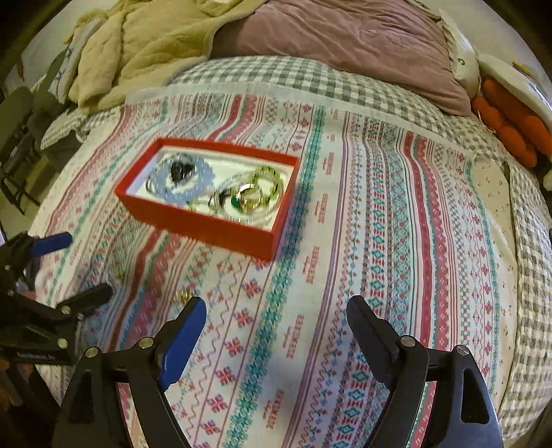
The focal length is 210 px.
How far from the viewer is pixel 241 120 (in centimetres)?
31.8

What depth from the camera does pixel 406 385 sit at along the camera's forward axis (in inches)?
1.79

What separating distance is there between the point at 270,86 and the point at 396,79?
0.387m

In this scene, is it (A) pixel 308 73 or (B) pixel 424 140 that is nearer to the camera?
(B) pixel 424 140

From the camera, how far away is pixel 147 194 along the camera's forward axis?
18.9 centimetres

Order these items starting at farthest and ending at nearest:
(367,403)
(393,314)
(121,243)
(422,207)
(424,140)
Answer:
1. (424,140)
2. (422,207)
3. (121,243)
4. (393,314)
5. (367,403)

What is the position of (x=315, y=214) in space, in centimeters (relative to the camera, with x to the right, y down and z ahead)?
(4.2, -3.0, 22.7)

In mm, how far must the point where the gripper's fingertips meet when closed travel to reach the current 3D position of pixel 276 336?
60

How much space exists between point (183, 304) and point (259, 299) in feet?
0.239

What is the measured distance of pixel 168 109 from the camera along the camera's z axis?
0.322 meters

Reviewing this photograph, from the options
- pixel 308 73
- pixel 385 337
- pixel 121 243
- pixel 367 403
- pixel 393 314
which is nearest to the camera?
pixel 385 337

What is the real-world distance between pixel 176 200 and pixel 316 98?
291 millimetres

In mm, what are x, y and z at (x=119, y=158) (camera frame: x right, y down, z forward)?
(-263, -140, 263)

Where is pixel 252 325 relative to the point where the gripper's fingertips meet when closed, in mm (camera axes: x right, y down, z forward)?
(-22, 36, 45)

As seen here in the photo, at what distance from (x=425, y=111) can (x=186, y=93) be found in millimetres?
504

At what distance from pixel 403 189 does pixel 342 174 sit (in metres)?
0.089

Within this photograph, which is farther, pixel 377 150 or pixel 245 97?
pixel 245 97

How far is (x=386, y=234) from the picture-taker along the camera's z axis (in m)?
0.215

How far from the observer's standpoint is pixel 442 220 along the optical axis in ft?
0.742

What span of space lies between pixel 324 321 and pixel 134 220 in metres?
0.241

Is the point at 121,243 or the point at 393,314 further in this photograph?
the point at 121,243

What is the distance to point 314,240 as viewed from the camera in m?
0.212

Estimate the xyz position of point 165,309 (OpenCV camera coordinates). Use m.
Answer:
(-0.107, 0.064, 0.176)

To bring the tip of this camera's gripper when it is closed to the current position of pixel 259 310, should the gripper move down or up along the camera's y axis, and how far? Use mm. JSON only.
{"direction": "down", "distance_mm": 24}

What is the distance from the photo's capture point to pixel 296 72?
324mm

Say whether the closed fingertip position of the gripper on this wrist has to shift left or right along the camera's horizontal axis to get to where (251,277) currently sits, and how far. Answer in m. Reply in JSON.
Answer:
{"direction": "left", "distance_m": 0.024}

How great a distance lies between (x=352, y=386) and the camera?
14.5cm
